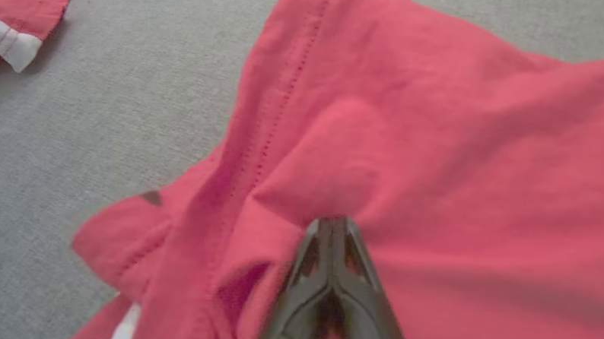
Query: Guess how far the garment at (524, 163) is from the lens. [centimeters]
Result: About 9cm.
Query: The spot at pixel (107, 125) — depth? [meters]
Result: About 0.19m.
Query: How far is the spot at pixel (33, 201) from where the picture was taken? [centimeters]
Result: About 17cm.
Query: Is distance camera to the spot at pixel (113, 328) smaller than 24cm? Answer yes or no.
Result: Yes.
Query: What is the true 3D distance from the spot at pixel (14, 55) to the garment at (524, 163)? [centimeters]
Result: About 27cm.
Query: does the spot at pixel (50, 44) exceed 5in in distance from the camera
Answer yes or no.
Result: Yes.
